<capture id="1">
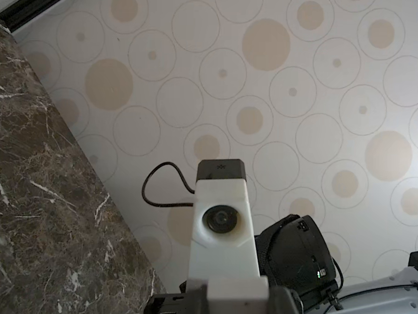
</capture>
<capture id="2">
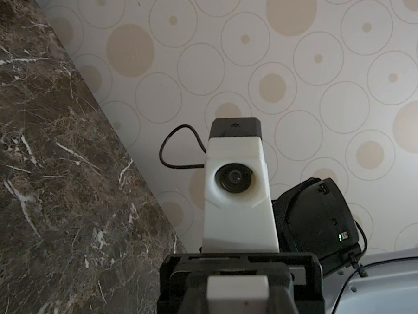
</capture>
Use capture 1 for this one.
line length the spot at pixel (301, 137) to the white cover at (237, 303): 62 cm
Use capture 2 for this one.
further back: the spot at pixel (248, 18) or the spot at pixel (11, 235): The spot at pixel (248, 18)
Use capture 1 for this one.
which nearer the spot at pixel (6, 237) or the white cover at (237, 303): The white cover at (237, 303)
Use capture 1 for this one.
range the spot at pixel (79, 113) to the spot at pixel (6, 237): 37 cm
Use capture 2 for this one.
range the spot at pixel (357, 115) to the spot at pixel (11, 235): 61 cm
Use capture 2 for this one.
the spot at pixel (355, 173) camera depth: 66 cm
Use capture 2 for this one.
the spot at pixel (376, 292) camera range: 31 cm
